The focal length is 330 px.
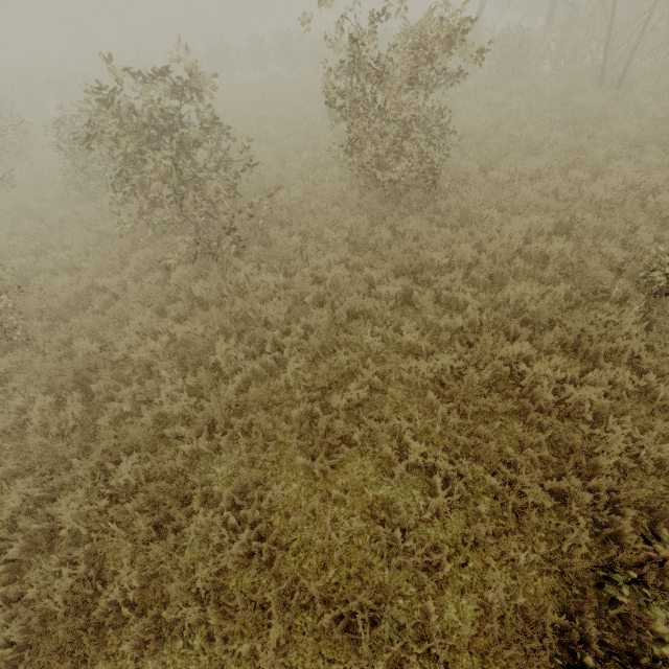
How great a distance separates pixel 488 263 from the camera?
701 centimetres

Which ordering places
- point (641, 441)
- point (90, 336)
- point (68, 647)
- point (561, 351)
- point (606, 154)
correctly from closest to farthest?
point (68, 647) → point (641, 441) → point (561, 351) → point (90, 336) → point (606, 154)

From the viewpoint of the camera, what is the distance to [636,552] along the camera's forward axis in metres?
3.41

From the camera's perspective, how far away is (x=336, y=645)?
3.52m

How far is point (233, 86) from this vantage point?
1752 centimetres

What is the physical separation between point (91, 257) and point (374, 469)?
7.85m

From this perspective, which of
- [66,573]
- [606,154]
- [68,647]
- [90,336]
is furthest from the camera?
[606,154]

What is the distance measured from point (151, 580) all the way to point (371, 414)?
3.44 m

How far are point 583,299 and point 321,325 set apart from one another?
4.62 meters

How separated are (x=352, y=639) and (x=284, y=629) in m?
0.74

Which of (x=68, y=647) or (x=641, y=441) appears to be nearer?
(x=68, y=647)

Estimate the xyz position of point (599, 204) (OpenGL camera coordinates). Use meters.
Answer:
(5.83, 2.86, -7.36)

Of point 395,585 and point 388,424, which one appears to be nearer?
point 395,585

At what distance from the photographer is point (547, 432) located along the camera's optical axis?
4.46 meters

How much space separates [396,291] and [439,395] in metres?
2.16

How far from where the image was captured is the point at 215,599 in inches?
151

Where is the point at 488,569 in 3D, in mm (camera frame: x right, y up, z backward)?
(1694, -2579, -3676)

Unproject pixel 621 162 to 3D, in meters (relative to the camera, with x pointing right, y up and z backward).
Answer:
(6.84, 4.10, -7.98)

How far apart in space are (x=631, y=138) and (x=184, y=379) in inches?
490

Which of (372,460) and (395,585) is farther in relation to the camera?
(372,460)

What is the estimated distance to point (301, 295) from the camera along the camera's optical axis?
22.9ft

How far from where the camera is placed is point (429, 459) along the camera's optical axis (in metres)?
4.27

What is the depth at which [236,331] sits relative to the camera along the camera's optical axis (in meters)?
6.64
